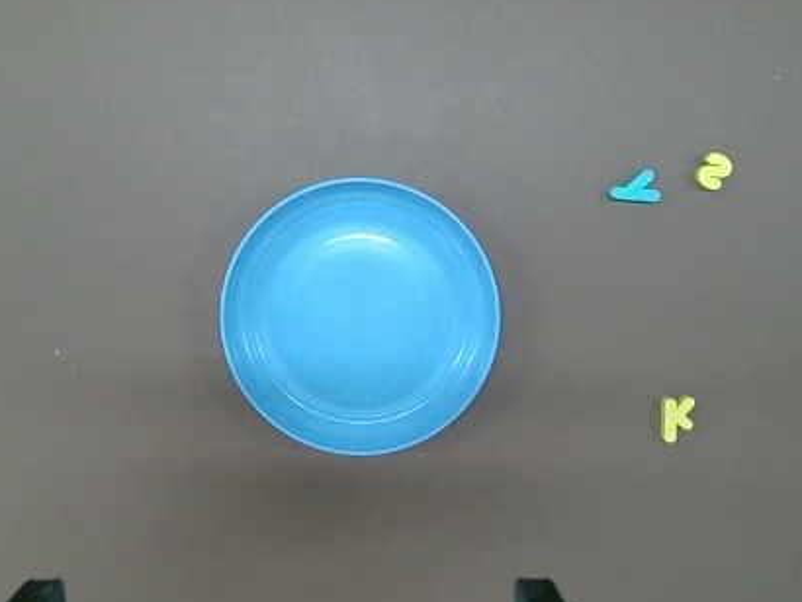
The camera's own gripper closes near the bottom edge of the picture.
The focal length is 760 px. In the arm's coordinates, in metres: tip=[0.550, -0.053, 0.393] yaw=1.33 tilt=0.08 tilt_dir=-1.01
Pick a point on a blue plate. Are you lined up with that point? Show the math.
Blue plate: pixel (358, 292)
Where the gripper would land: (357, 315)
Error right in the image ≈ 0.001 m
Error up in the image ≈ 0.017 m
Image right, in the arm's axes = (cos(yaw), sin(yaw)) = (cos(1.33), sin(1.33)) = (0.238, 0.971)
Image up, in the arm's axes = (-sin(yaw), cos(yaw)) = (-0.971, 0.238)
Move = error right × image right + error up × image up = 0.001 × (0.238, 0.971) + 0.017 × (-0.971, 0.238) = (-0.016, 0.005) m
Target = tip + move = (0.550, -0.053) + (-0.016, 0.005) = (0.534, -0.048) m
Length of the move = √((-0.016)² + 0.005²) = 0.017 m
Lined up (within 0.02 m)? 0.017 < 0.02, so yes
